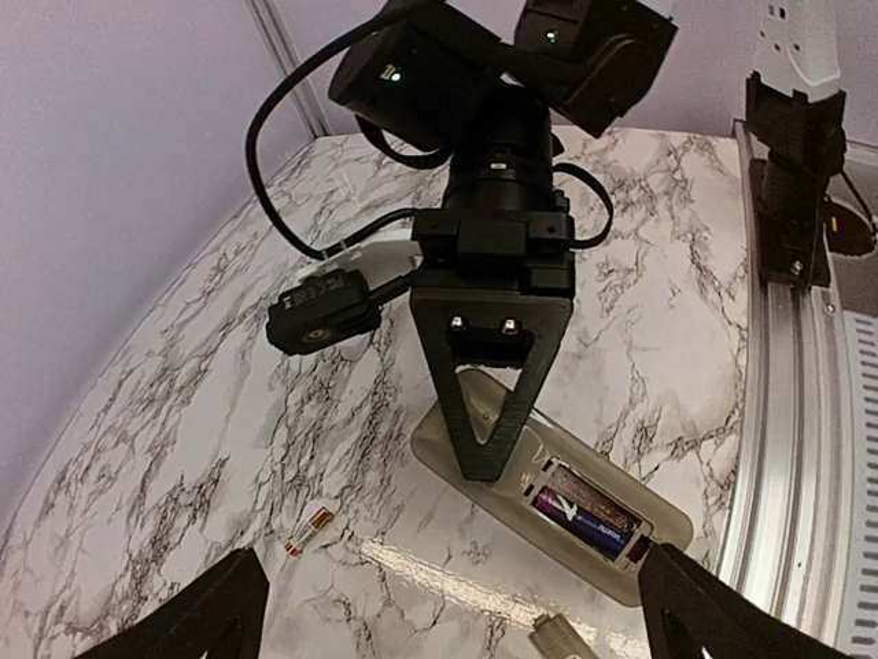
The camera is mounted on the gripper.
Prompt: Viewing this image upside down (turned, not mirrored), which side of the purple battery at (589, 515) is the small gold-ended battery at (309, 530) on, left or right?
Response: Right.

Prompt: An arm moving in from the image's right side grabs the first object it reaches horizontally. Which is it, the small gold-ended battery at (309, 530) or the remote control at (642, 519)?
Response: The remote control.

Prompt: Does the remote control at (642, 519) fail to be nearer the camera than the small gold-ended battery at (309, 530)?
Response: No.

